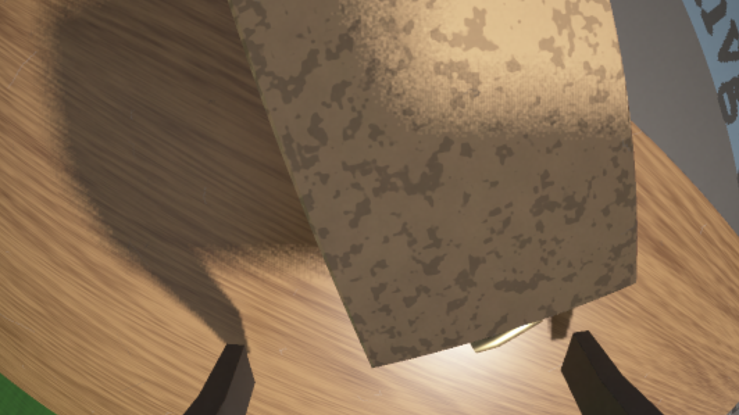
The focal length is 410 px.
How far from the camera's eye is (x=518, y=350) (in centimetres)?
12.5

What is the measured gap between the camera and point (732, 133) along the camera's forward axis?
9.6 centimetres

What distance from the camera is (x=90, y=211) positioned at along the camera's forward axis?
10.6cm

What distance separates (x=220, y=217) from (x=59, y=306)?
87mm

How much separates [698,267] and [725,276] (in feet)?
0.074

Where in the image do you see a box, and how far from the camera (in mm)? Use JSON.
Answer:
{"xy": [446, 128], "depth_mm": 55}

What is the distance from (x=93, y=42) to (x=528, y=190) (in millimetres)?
113

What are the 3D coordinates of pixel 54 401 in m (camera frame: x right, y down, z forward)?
(-0.160, 0.100, 0.146)

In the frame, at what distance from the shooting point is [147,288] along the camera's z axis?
0.116m

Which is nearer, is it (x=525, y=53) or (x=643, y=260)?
(x=525, y=53)

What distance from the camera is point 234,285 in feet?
0.376

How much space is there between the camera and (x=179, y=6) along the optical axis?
85 mm

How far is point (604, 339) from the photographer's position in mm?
125

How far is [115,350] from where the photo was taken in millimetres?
128

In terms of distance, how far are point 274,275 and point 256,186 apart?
27 millimetres

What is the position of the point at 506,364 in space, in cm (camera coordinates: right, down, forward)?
(4.7, 5.4, 12.7)
